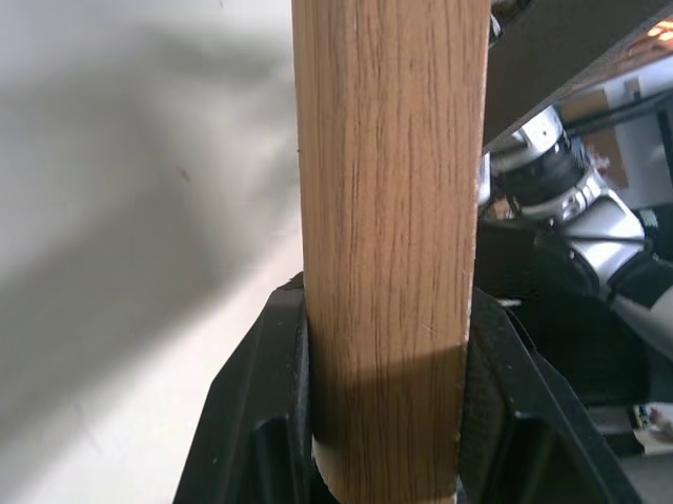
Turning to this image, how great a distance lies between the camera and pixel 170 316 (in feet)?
0.62

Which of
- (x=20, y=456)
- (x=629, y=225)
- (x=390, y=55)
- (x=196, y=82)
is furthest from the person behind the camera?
(x=629, y=225)

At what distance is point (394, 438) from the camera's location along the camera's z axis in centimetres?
7.6

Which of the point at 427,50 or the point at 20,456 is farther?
the point at 20,456

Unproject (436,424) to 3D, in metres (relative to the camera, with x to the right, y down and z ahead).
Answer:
(0.018, 0.031, 0.076)

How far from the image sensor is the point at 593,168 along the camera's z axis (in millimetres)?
356

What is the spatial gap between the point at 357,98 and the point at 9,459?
0.521 ft

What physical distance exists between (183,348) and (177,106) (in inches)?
4.87

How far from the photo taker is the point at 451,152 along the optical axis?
0.07 metres

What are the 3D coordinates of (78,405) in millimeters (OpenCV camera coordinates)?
(-96, 57, 152)

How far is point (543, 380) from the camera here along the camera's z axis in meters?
0.06

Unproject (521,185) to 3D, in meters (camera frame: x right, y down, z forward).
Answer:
(0.160, -0.060, 0.358)

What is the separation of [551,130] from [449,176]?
1.054 ft

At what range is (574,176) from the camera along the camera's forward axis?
34.5cm

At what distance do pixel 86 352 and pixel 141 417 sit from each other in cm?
3.6

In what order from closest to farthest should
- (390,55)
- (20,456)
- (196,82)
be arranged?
(390,55)
(20,456)
(196,82)

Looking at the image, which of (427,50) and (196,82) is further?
(196,82)

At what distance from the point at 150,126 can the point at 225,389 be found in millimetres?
174

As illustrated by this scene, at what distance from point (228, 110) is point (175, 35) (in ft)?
0.15

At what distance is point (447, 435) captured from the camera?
76 mm

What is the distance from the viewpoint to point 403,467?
0.08 metres

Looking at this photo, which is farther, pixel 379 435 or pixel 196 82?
pixel 196 82

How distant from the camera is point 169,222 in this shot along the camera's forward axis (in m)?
0.20
